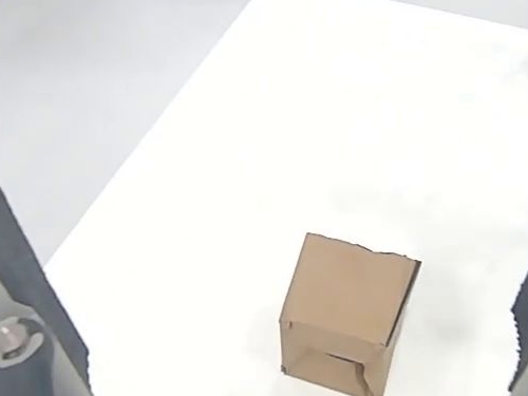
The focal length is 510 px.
Prompt: How wide is the carton, for grasping purposes?
A) 127mm
B) 75mm
Response: B

Prompt: The carton — depth?
A) 329mm
B) 155mm
Response: A

